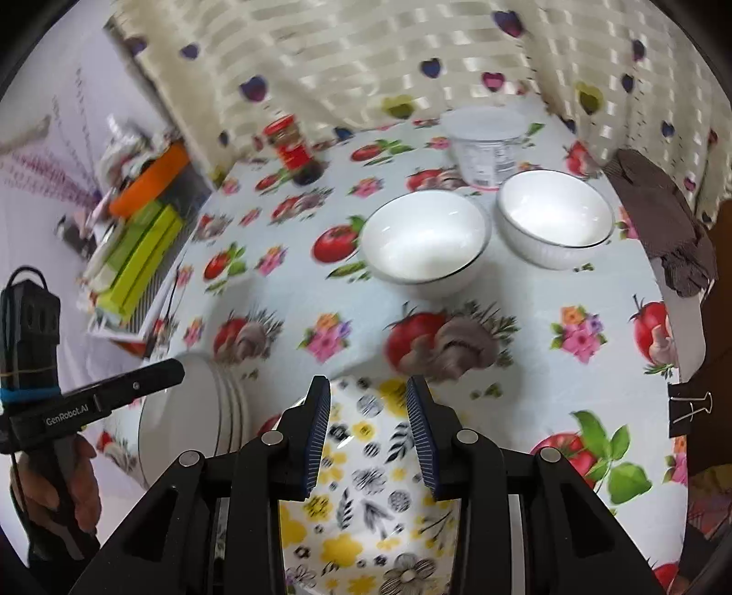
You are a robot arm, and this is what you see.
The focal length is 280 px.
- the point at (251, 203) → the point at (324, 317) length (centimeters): 39.2
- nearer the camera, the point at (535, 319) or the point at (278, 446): point at (278, 446)
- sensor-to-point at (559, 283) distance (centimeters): 22.6
